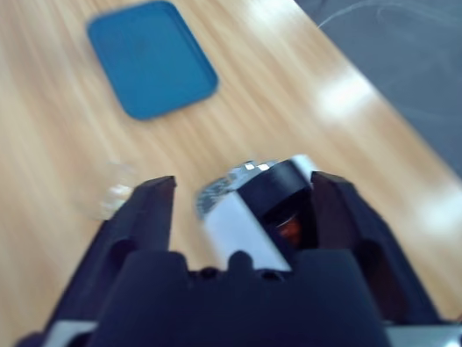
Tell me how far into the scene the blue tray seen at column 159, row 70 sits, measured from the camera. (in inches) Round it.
18
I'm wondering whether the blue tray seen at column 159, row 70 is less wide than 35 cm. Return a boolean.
true
